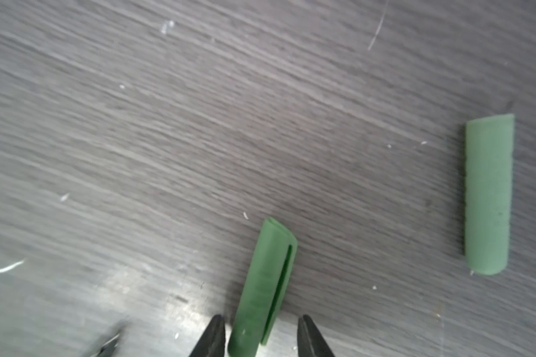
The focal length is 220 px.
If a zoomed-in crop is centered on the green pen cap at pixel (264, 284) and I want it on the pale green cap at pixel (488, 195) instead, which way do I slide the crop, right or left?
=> right
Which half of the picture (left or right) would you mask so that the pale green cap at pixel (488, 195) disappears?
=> right
